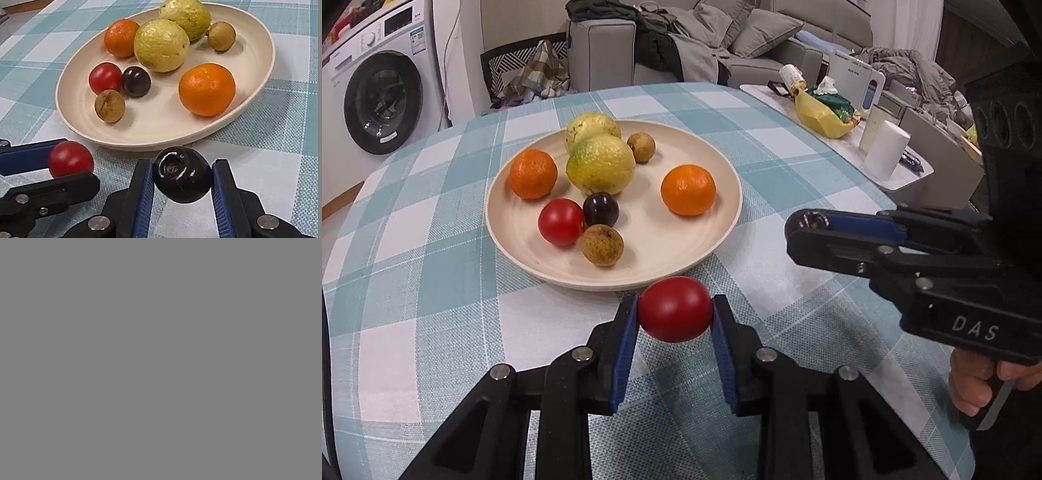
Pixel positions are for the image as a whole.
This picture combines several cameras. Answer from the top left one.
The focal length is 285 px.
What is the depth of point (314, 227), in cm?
14.3
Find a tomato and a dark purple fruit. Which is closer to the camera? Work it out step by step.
Tomato: at (71, 158), depth ≈ 16.7 cm
Dark purple fruit: at (183, 181), depth ≈ 11.7 cm
Comparison: 11.7 < 16.7
Closer to the camera: dark purple fruit
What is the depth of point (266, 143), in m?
0.196
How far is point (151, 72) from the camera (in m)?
0.280
